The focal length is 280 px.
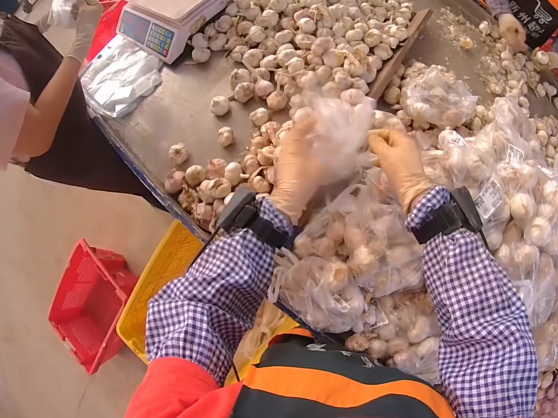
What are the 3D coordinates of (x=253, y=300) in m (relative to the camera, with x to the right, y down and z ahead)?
(-0.042, 0.135, 0.394)

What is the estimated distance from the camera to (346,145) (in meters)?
0.397

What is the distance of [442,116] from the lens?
51.6 cm

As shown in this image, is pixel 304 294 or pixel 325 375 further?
pixel 304 294

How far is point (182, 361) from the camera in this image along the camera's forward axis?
0.834 ft

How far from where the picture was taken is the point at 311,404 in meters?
0.212

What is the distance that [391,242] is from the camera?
1.404 ft

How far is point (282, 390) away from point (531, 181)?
0.476 meters

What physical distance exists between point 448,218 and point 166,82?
29.19 inches

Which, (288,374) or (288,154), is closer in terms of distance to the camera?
(288,374)

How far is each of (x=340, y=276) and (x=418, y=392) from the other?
24.2 centimetres

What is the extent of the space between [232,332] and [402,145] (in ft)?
1.156

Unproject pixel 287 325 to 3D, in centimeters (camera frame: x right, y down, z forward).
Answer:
(1.4, 34.3, 76.2)

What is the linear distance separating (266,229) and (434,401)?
30.3 cm

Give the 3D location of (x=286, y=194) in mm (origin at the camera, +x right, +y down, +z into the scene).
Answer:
(10, -20, 394)

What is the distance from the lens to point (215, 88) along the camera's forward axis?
0.643 metres

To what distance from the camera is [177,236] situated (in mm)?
680

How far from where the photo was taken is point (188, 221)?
51.4cm

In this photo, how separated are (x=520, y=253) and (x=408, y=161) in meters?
0.246

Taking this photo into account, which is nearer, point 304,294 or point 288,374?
point 288,374

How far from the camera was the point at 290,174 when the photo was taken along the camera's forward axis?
40.5 cm
